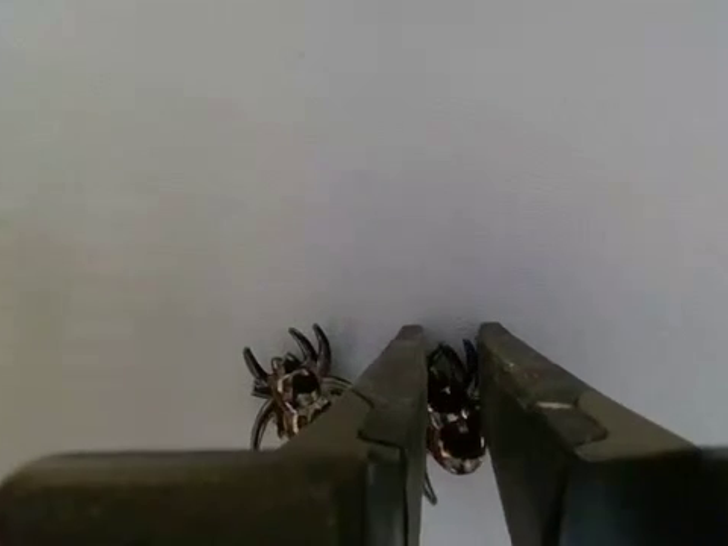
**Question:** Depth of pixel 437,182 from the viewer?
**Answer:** 9.7 cm

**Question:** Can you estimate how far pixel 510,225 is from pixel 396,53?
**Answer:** 4.0 cm

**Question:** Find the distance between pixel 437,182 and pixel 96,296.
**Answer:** 7.4 cm

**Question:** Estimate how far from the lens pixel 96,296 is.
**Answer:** 10.6 cm

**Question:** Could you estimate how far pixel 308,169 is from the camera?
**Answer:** 9.8 cm

